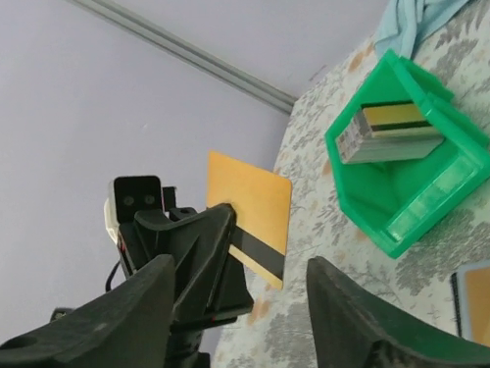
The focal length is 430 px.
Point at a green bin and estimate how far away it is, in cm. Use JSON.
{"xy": [377, 187], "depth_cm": 44.5}
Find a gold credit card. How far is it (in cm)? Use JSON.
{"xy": [242, 185], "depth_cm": 22.5}
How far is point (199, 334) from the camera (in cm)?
32.3
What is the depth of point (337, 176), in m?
0.43
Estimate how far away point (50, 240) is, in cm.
75.2
